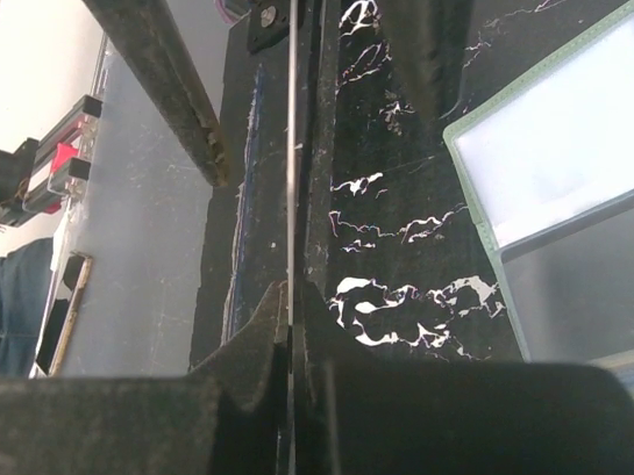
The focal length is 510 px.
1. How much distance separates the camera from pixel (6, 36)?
Approximately 2.070 metres
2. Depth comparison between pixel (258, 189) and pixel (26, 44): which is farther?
Pixel (26, 44)
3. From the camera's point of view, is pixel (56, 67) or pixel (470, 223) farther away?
Pixel (56, 67)
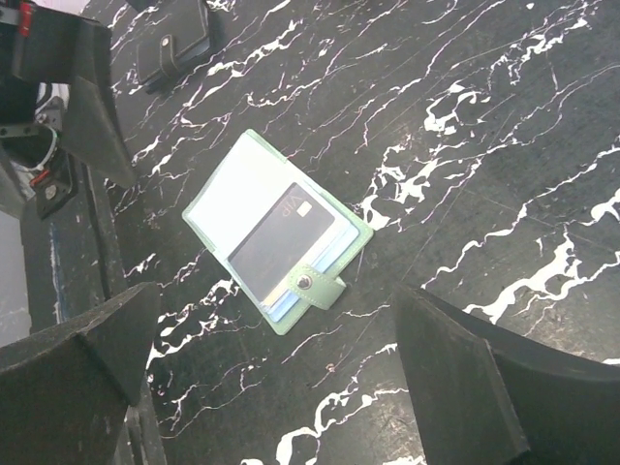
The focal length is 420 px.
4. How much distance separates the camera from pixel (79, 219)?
Approximately 0.482 metres
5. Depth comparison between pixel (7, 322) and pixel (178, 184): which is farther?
Pixel (7, 322)
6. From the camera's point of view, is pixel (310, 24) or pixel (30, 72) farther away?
Pixel (310, 24)
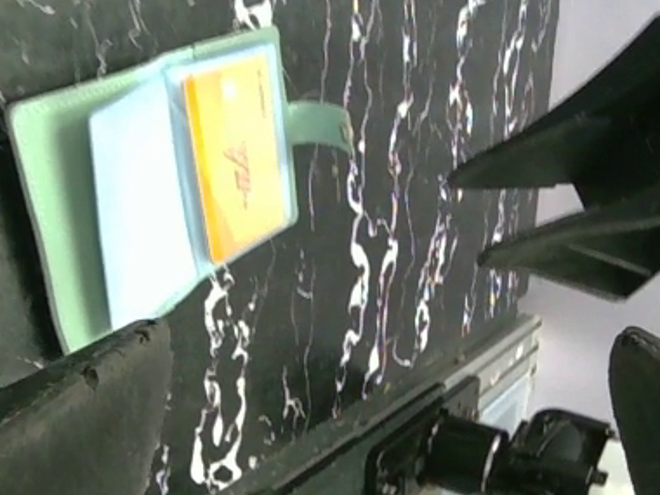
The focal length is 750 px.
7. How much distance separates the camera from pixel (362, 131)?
Approximately 0.463 metres
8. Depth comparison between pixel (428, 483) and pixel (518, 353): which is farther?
Pixel (518, 353)
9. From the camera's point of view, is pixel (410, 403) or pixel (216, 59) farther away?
Pixel (410, 403)
